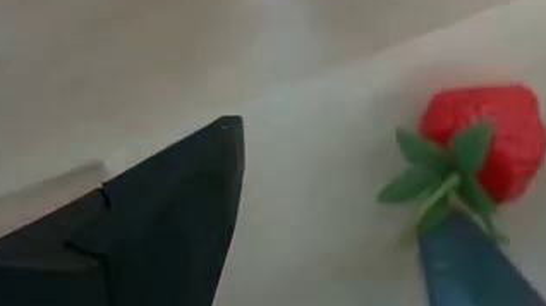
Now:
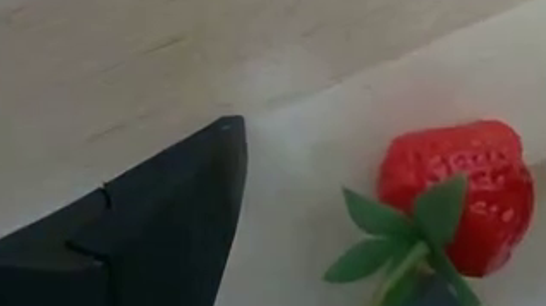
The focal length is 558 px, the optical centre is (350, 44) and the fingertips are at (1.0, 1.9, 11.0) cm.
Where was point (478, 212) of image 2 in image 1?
[502, 150]
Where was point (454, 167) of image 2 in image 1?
[483, 115]
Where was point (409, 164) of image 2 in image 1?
[448, 111]
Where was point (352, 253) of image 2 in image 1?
[401, 179]
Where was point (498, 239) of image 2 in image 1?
[518, 173]
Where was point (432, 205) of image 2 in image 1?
[465, 143]
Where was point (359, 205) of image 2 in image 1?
[407, 142]
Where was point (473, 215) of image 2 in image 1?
[498, 152]
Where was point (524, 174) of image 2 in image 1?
[540, 124]
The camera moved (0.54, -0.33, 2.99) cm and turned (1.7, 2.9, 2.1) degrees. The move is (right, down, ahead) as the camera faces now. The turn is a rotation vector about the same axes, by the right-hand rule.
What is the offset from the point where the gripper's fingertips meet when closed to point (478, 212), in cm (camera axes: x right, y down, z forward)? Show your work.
In image 1: (502, 150)
Lens distortion: small
With the camera's turn undone = (502, 150) rotated by (-1.7, -2.9, -2.1) degrees = (477, 161)
Parallax in y = 161 − 212 = -51 px
Pixels from centre = 161 − 44 = 117 px
Depth = (focal length × move down − pixels from centre × move ahead) / parallax = (558 × (-0.33) − 117 × 2.99) / (-51) = (-184.14 − 349.83) / (-51) = -533.97 / (-51) = 10.5 cm
Right of the camera = (x − centre x) × depth / focal length = (478 − 350) × 10.5 / 558 = 2.4 cm
Down from the camera = (y − centre y) × depth / focal length = (212 − 44) × 10.5 / 558 = 3.2 cm
Offset = (right, down, depth) − fingertips = (2.4, 3.2, 10.5) − (1.0, 1.9, 11.0) = (1.4, 1.3, -0.5) cm
Would the fingertips close on that exact spot? maybe
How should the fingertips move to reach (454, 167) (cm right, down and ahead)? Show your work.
In image 1: (483, 115)
Lens distortion: small
With the camera's turn undone = (483, 115) rotated by (-1.7, -2.9, -2.1) degrees = (457, 127)
Parallax in y = 127 − 167 = -40 px
Pixels from centre = 127 − 44 = 83 px
Depth = (focal length × move down − pixels from centre × move ahead) / parallax = (558 × (-0.33) − 83 × 2.99) / (-40) = (-184.14 − 248.17) / (-40) = -432.31 / (-40) = 10.8 cm
Right of the camera = (x − centre x) × depth / focal length = (454 − 350) × 10.8 / 558 = 2.0 cm
Down from the camera = (y − centre y) × depth / focal length = (167 − 44) × 10.8 / 558 = 2.4 cm
Offset = (right, down, depth) − fingertips = (2.0, 2.4, 10.8) − (1.0, 1.9, 11.0) = (1.0, 0.5, -0.2) cm
Would the fingertips close on that exact spot? yes
